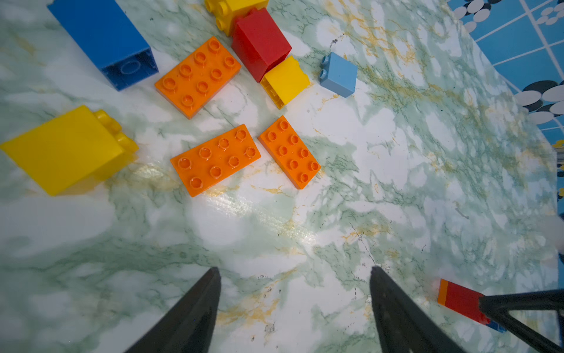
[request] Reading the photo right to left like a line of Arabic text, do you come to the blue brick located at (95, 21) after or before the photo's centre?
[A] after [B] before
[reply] A
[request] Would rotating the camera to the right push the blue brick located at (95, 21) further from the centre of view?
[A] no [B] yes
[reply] B
